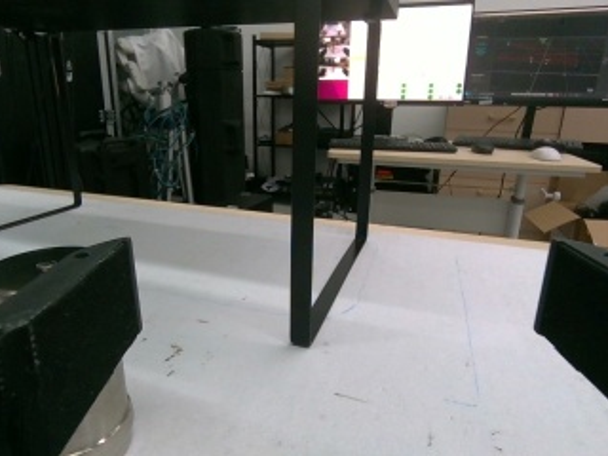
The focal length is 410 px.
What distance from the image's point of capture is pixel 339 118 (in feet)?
10.794

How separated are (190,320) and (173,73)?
2605 millimetres

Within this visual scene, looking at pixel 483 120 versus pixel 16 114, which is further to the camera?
pixel 483 120

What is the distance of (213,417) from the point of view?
0.602 ft

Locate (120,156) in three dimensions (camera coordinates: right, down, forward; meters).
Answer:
(-0.896, -0.349, 2.000)

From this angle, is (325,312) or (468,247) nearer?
(325,312)

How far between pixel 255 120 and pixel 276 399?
3.231 metres

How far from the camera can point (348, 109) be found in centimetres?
325.0

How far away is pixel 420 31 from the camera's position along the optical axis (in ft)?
4.976

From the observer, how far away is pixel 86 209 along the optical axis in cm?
49.7

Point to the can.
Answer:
(29, 270)

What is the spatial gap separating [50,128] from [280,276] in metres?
1.769

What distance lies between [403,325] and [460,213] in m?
1.594

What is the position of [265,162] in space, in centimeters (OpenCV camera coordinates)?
(-33.7, -56.8, 357.7)

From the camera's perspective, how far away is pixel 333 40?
1.625m

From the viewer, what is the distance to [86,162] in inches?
72.50

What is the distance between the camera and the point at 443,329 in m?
0.259

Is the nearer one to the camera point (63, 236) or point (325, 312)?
point (325, 312)
